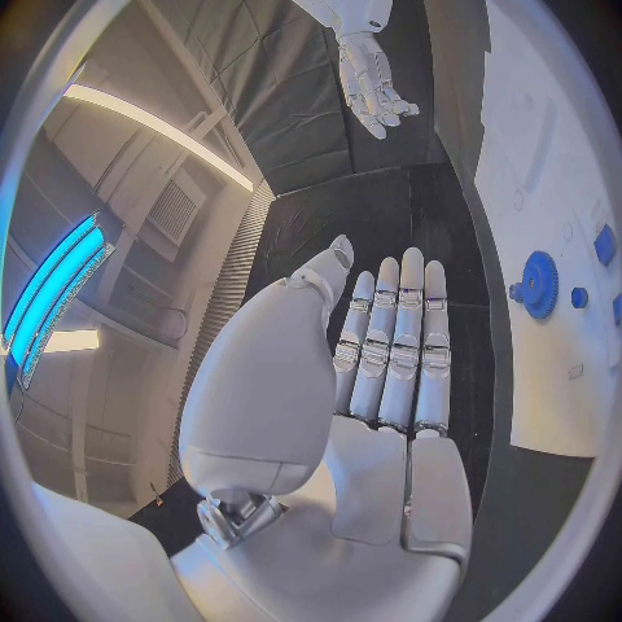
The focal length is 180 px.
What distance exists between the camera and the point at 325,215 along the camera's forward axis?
1.127 m

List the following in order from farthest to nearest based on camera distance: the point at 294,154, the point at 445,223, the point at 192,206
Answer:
the point at 192,206
the point at 294,154
the point at 445,223

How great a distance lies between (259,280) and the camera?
116.7cm

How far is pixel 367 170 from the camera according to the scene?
3.693ft

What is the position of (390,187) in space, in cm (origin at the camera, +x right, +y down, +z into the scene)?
(49.4, -65.0, 97.2)

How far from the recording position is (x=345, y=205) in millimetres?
1082

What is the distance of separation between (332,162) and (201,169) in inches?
68.00

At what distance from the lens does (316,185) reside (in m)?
1.314

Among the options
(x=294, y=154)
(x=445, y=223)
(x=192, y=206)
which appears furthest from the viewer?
(x=192, y=206)

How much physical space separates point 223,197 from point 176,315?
1.300 metres

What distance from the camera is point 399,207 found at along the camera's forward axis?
2.898 feet

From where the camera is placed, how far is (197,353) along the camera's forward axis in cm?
127.8

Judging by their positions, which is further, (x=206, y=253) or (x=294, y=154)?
(x=206, y=253)

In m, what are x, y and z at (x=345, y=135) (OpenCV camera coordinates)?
(0.209, -0.960, 0.956)

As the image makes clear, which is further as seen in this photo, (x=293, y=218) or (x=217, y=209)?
(x=217, y=209)

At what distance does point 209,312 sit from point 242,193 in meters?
1.357

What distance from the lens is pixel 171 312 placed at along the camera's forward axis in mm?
1323

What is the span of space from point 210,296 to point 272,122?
1.299m

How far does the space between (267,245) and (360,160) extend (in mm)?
876

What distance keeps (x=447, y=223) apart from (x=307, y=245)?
81.0 cm

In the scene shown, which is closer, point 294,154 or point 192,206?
point 294,154

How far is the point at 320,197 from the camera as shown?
1.229m

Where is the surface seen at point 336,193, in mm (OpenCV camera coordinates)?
(159, -693, 1171)
